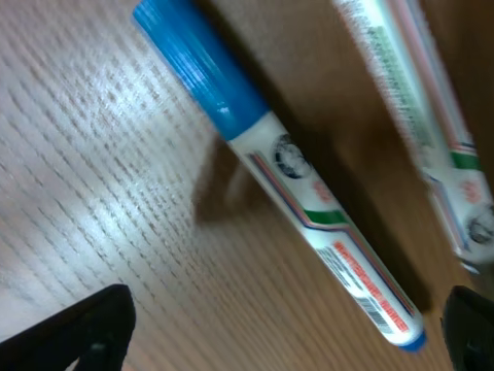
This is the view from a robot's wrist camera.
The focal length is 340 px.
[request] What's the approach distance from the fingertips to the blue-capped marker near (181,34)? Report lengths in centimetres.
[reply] 1.9
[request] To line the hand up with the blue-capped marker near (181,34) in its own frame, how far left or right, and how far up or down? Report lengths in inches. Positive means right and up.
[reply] (-1.0, 2.7)
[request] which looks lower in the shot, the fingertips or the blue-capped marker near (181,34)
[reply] the fingertips
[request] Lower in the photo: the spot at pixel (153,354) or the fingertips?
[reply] the spot at pixel (153,354)
